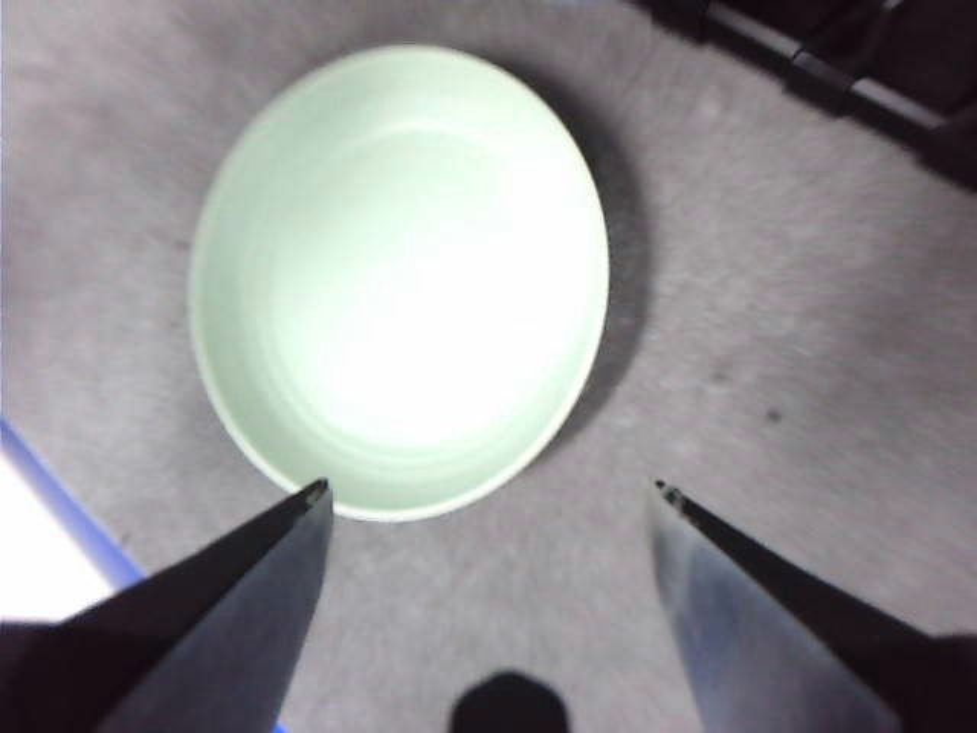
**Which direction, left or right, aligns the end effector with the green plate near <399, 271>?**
Easy: left.

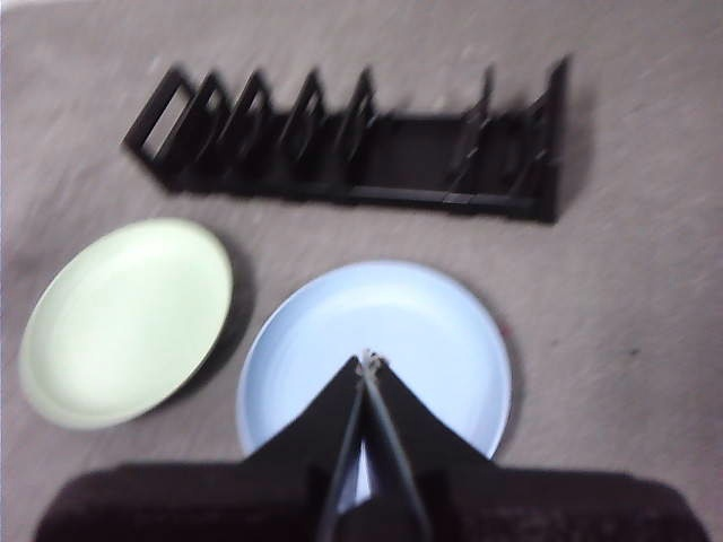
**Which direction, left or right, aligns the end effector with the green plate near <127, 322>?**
Easy: left.

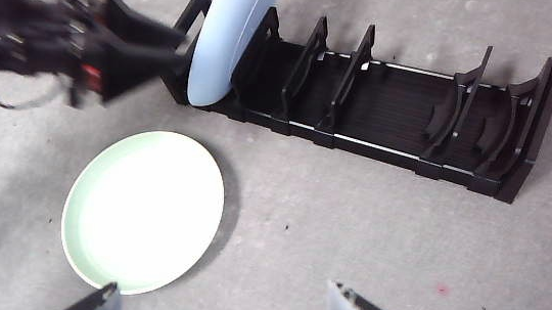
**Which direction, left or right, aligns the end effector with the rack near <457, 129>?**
Easy: right.

